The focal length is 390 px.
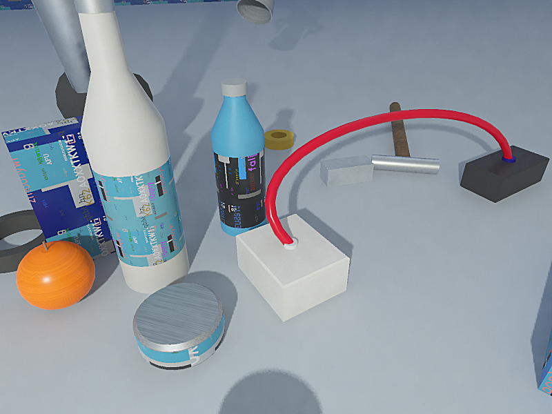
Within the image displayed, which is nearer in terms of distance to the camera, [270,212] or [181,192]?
[270,212]

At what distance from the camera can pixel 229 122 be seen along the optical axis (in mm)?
453

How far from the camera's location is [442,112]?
52.0 centimetres

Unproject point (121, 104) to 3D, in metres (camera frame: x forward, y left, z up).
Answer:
(0.341, 0.134, 0.089)

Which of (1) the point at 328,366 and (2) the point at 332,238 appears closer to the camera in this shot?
(1) the point at 328,366

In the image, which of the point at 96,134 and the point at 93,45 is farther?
the point at 96,134

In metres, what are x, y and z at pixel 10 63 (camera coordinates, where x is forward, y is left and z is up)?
(1.407, 0.953, 0.514)

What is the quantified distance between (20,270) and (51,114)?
2.272 ft

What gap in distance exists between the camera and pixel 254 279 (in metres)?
0.443

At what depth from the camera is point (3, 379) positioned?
1.170 feet

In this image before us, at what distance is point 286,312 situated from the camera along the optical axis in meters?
0.400

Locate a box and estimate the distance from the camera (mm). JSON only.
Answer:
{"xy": [61, 184], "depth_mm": 430}

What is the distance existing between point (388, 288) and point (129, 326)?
0.284m

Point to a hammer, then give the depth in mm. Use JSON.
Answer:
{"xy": [403, 153], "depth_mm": 684}

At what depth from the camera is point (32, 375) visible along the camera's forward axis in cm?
35.9

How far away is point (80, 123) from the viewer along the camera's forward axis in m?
0.425

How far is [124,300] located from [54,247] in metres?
0.092

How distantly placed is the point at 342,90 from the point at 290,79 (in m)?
0.181

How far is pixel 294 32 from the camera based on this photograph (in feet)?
6.154

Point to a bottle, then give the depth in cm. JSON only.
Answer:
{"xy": [239, 161], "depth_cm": 46.8}
